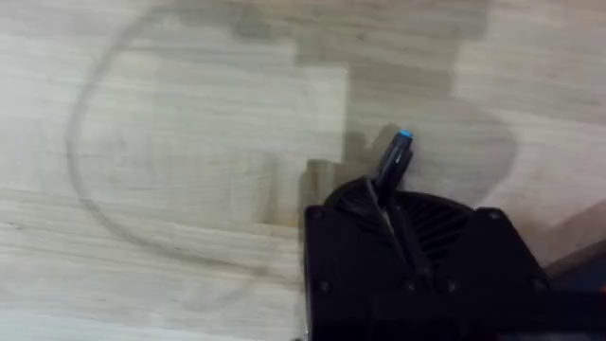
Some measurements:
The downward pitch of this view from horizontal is 73°.
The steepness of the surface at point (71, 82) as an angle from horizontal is 0°.
